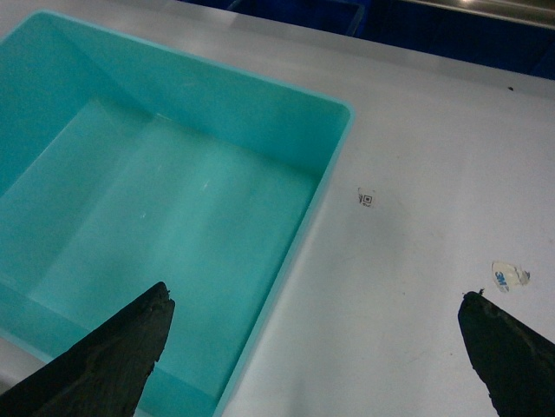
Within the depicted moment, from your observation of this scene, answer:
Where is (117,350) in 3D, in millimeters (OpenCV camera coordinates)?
(-35, 29, 74)

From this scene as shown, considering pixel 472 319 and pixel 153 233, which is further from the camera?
pixel 153 233

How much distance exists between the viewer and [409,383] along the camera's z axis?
0.879 feet

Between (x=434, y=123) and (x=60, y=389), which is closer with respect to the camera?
(x=60, y=389)

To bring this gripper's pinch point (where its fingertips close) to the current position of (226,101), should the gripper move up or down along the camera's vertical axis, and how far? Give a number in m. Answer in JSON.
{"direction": "up", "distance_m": 0.129}

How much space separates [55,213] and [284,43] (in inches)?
13.39

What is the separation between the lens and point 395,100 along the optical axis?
0.410 meters

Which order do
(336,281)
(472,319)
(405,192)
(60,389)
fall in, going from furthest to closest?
(405,192), (336,281), (472,319), (60,389)

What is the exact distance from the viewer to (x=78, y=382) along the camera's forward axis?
6.3cm

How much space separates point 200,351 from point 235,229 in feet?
0.364

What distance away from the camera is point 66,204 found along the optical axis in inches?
13.73

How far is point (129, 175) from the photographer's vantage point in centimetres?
36.3

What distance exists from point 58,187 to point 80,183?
0.022m

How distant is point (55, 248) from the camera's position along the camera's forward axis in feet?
1.075

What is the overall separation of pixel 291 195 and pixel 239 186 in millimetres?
54

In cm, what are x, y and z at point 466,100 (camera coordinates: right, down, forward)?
(21.8, -13.7, 41.1)

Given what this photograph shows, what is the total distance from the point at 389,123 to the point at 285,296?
0.229 meters

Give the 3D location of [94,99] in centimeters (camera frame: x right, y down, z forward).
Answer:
(-22.1, -13.6, 40.7)

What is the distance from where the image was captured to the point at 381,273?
31.0 centimetres

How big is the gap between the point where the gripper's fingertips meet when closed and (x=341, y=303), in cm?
20.7

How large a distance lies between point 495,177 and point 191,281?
0.321m

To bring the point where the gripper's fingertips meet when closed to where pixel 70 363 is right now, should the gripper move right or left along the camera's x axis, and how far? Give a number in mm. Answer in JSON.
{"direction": "left", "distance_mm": 50}

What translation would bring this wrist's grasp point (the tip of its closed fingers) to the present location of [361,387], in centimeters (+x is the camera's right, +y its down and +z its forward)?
(5.1, 10.9, 16.6)

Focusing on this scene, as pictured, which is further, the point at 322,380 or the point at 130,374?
the point at 322,380

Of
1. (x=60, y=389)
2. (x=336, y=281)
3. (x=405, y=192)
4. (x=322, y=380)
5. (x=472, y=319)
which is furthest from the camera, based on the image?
(x=405, y=192)

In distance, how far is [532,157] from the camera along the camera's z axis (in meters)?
0.372

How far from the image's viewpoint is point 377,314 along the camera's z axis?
29.3cm
